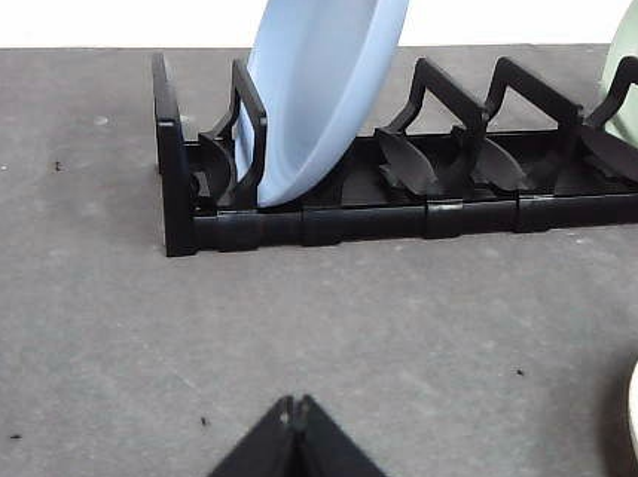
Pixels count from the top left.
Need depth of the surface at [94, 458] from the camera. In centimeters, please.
Maybe 25.0 cm.
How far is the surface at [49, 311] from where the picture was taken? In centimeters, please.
Around 32.2 cm.
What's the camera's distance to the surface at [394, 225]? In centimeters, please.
It's roughly 40.5 cm from the lens.
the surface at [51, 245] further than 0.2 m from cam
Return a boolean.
true
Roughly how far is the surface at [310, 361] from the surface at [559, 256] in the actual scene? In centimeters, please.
I'd say 18.0 cm.
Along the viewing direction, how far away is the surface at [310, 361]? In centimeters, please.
30.7 cm.
